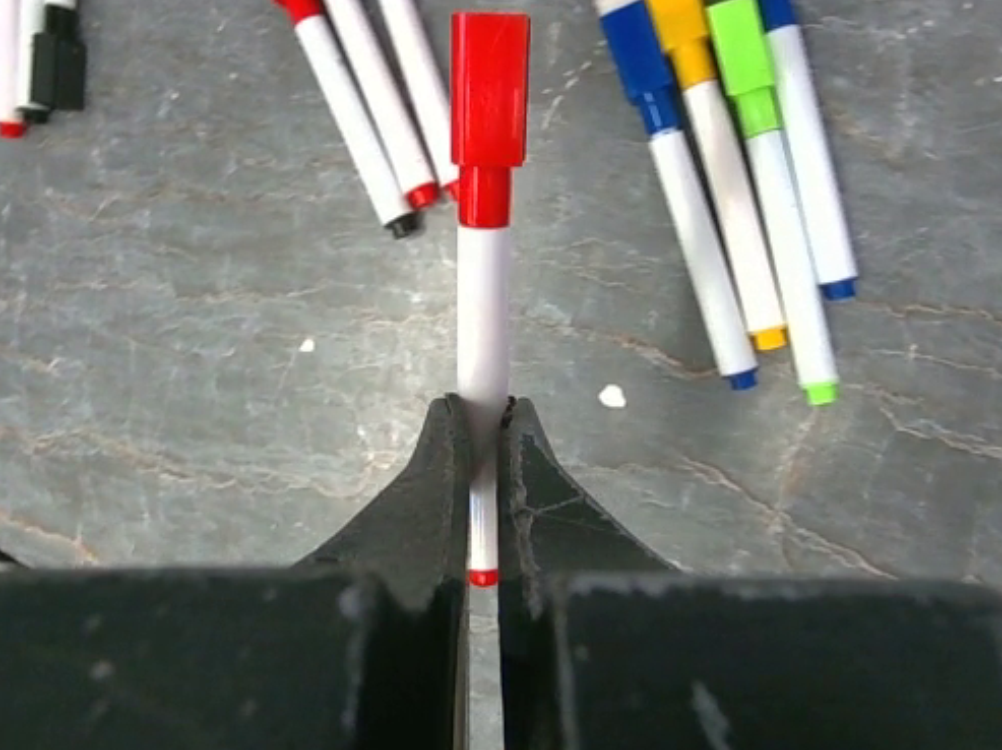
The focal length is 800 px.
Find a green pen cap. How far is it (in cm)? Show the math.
Position in the image: (744, 57)
Endpoints: (729, 0), (762, 132)
Size in pixels = sqrt((762 - 729)^2 + (132 - 0)^2) = 136 px
Actual size ≈ 3.4 cm
Depth = focal length * actual size / size in pixels = 800 * 3.4 / 136 = 20.0 cm
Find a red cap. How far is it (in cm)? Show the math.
Position in the image: (490, 43)
Endpoints: (490, 13), (490, 226)
Size in pixels = 226 - 13 = 213 px
Actual size ≈ 3.3 cm
Depth = focal length * actual size / size in pixels = 800 * 3.3 / 213 = 12.4 cm
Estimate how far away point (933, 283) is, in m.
0.204
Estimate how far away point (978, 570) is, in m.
0.206
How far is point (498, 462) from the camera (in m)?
0.111
